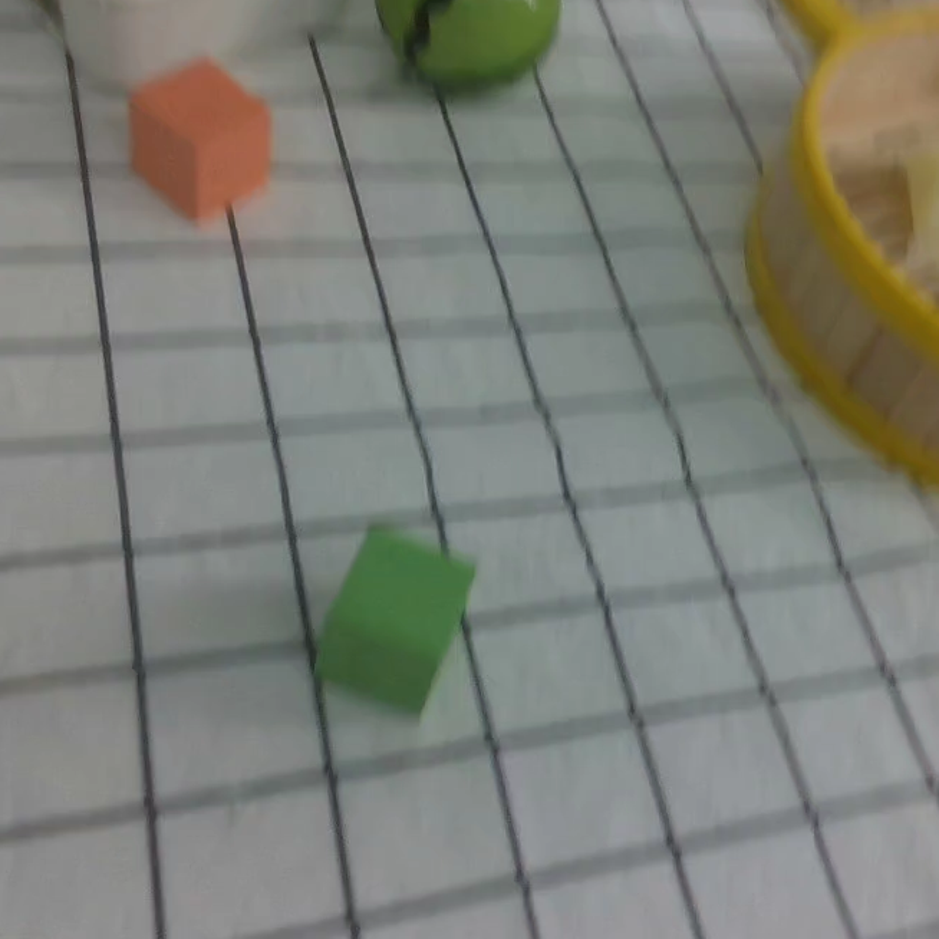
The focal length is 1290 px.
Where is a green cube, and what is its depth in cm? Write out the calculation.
Pixel: (394, 618)
Edge pixels: (337, 597), (450, 644)
Span in pixels = √((450 − 337)² + (644 − 597)²) = 122 px
True span ≈ 3.6 cm
Depth = focal length × true span ÷ span in pixels = 1290 × 3.6 ÷ 122 = 38.1 cm
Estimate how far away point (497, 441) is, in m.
0.501
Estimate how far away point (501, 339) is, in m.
0.539
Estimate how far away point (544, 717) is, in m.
0.427
